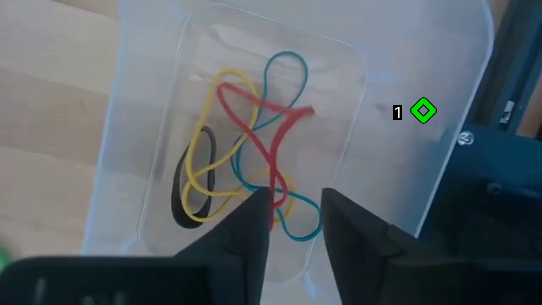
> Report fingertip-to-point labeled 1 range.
124 mm.
